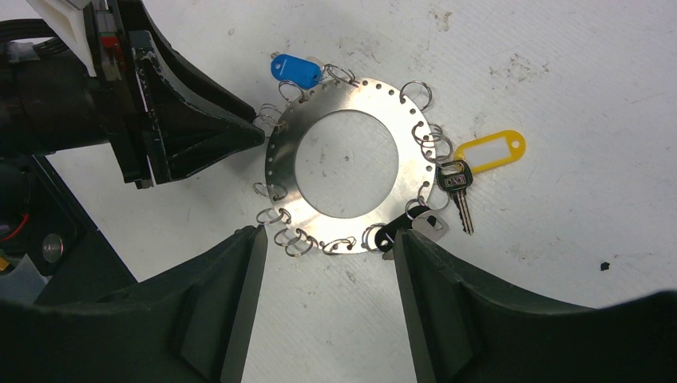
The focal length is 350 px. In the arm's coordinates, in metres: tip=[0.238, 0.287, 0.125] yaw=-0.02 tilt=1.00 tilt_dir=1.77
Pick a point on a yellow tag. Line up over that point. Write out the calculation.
Yellow tag: pixel (490, 151)
Going straight down, the gripper lands at: (381, 228)
Offset right in the image ≈ 0.078 m
Offset up in the image ≈ 0.055 m
Image right, in the arm's axes = (cos(yaw), sin(yaw)) = (cos(-0.02), sin(-0.02)) = (1.000, -0.020)
Image up, in the arm's axes = (-sin(yaw), cos(yaw)) = (0.020, 1.000)
Move = offset right × image right + offset up × image up = 0.078 × (1.000, -0.020) + 0.055 × (0.020, 1.000) = (0.079, 0.053) m
Goal = tip + move = (0.238, 0.287) + (0.079, 0.053) = (0.317, 0.340) m
Length of the move = √(0.079² + 0.053²) = 0.095 m
Lined up to begin with (within 0.02 m)? 0.095 ≥ 0.02, so no
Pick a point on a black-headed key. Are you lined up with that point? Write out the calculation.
Black-headed key: pixel (456, 183)
Going straight down, the gripper lands at: (381, 228)
Offset right in the image ≈ 0.054 m
Offset up in the image ≈ 0.032 m
Image right, in the arm's axes = (cos(yaw), sin(yaw)) = (cos(-0.02), sin(-0.02)) = (1.000, -0.020)
Image up, in the arm's axes = (-sin(yaw), cos(yaw)) = (0.020, 1.000)
Move = offset right × image right + offset up × image up = 0.054 × (1.000, -0.020) + 0.032 × (0.020, 1.000) = (0.055, 0.031) m
Goal = tip + move = (0.238, 0.287) + (0.055, 0.031) = (0.293, 0.318) m
Length of the move = √(0.055² + 0.031²) = 0.063 m
Lined up (within 0.02 m)? 0.063 ≥ 0.02, so no
